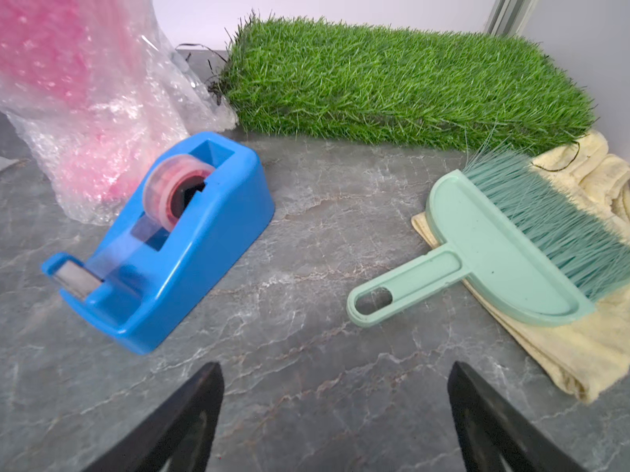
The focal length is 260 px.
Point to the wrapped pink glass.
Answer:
(76, 81)

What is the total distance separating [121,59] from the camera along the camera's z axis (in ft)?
0.493

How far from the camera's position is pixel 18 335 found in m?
0.155

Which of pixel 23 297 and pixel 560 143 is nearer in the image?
pixel 23 297

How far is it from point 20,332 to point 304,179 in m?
0.189

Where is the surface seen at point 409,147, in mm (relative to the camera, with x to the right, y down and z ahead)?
(92, -79, 248)

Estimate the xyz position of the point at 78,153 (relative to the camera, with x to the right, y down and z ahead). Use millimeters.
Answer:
(-161, -53, 192)

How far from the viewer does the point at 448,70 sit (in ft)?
0.834

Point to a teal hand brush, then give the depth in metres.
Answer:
[505,244], 0.170 metres

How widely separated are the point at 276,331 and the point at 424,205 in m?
0.143

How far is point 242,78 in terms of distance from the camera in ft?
0.703

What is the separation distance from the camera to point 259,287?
0.168 meters

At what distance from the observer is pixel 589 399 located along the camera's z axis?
12.6cm

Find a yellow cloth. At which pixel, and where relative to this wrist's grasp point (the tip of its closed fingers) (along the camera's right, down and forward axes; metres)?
(627, 305), offset (0.185, -0.008, 0.054)

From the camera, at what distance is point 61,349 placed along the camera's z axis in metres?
0.150

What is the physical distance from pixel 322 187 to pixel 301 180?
0.018m

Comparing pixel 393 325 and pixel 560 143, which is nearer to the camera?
pixel 393 325

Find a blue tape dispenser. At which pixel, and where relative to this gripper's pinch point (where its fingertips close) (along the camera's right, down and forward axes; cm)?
(167, 240), offset (-8.3, -4.6, 4.7)

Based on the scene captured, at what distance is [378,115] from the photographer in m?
0.219

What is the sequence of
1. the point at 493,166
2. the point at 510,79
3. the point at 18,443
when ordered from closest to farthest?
the point at 18,443, the point at 493,166, the point at 510,79
